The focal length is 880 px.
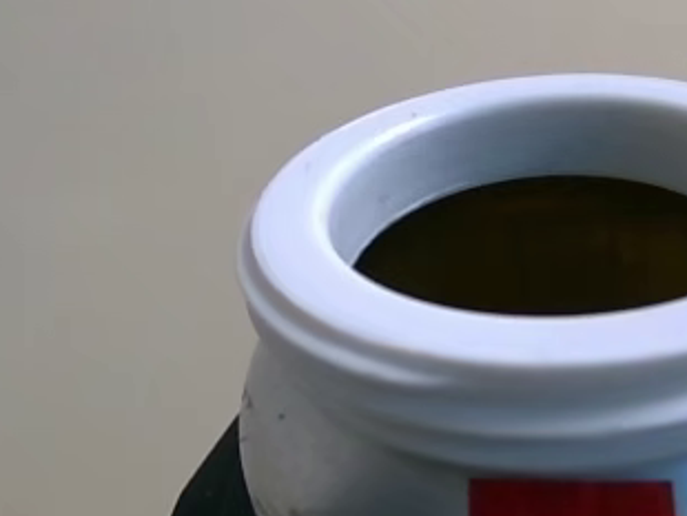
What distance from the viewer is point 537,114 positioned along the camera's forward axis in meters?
0.09

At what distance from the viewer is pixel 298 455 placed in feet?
0.24

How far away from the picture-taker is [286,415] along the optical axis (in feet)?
0.24

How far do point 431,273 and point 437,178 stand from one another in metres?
0.01

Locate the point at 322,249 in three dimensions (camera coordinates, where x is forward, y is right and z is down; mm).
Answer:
(74, -1, -1)

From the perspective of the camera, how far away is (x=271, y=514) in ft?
0.25

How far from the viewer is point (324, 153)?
87 mm

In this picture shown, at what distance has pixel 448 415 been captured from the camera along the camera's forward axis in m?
0.06

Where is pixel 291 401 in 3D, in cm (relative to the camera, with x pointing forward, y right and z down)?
(7.4, -0.4, 1.2)

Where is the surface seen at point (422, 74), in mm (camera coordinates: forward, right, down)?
(527, 48, -110)

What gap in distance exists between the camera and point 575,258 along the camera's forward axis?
0.312ft

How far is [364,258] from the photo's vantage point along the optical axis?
88 millimetres

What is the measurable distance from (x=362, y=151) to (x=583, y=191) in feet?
0.08

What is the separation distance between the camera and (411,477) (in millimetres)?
66
